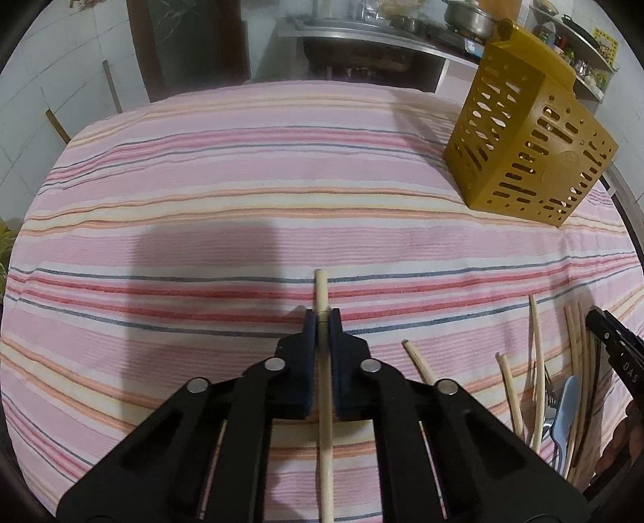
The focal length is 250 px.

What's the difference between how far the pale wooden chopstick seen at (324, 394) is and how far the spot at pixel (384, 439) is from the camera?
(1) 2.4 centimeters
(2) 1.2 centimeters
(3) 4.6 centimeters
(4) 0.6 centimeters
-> (3) 4.6 centimeters
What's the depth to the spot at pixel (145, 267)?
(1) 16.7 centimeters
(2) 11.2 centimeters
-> (2) 11.2 centimeters
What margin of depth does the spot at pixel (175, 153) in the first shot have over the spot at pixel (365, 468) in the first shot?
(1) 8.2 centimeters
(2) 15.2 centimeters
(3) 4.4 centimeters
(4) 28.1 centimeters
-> (1) 8.2 centimeters
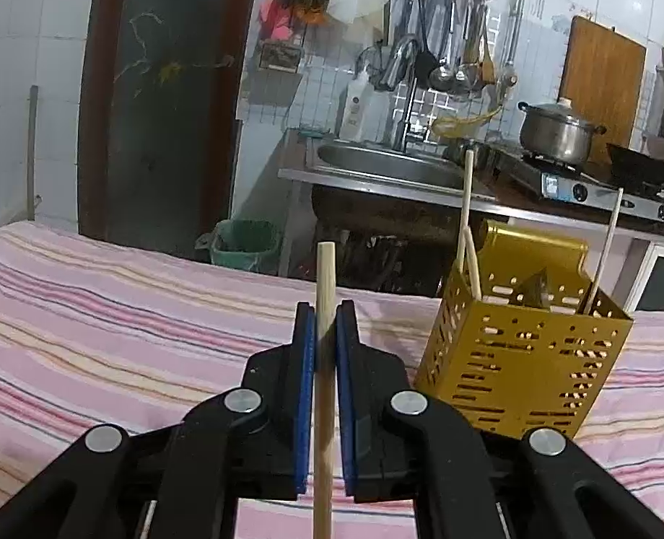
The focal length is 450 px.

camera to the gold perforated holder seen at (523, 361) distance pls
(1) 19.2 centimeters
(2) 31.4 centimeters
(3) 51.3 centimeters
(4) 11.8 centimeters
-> (2) 31.4 centimeters
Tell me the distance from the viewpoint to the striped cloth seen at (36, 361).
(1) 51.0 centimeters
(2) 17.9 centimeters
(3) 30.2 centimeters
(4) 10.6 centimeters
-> (3) 30.2 centimeters
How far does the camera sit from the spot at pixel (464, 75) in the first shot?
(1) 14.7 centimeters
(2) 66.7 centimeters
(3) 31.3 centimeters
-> (2) 66.7 centimeters
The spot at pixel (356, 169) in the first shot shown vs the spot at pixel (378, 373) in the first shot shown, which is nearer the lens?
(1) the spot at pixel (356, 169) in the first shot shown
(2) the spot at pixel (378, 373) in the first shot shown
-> (2) the spot at pixel (378, 373) in the first shot shown
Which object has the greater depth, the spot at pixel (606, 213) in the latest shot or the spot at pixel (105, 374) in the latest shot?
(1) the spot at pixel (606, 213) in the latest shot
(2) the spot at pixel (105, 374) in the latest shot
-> (1) the spot at pixel (606, 213) in the latest shot
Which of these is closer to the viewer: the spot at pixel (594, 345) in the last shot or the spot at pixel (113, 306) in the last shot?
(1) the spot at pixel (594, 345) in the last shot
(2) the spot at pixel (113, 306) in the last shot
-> (1) the spot at pixel (594, 345) in the last shot
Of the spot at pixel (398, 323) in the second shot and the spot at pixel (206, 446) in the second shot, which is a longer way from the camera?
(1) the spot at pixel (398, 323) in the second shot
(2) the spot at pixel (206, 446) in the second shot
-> (1) the spot at pixel (398, 323) in the second shot
